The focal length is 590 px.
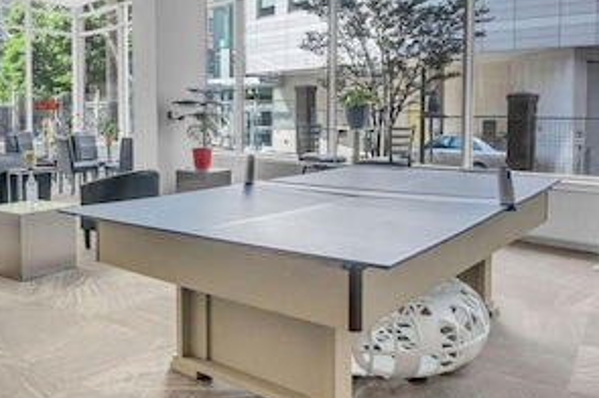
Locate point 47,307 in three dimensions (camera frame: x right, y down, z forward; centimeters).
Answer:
(-165, 70, 378)

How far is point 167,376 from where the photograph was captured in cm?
283

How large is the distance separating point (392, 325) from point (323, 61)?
5093mm

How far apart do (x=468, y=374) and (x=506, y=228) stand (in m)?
0.73

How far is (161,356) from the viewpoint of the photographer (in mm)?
3058

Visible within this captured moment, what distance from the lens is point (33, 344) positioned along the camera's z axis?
3175 millimetres

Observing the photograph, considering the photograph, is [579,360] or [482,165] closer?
[579,360]

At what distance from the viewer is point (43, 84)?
11.4m

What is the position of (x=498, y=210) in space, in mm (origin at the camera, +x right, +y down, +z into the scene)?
(828, 33, 2589)

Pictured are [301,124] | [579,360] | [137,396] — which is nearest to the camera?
[137,396]

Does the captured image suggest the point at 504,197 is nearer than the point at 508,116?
Yes

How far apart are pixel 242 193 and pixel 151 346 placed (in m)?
0.98

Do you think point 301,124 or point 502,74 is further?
point 301,124

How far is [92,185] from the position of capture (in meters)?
4.45

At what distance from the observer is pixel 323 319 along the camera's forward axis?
1.99 meters

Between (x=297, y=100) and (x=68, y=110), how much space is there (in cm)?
640

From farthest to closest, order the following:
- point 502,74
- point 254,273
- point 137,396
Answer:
point 502,74 > point 137,396 > point 254,273

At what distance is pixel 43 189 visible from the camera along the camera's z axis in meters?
6.57

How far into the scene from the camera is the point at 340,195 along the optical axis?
303 centimetres

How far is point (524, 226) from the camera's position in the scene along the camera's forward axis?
3.13 metres

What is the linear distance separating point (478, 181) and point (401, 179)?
444 millimetres

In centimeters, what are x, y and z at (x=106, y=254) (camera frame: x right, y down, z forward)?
(-82, 23, 244)

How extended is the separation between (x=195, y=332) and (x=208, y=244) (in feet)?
2.63
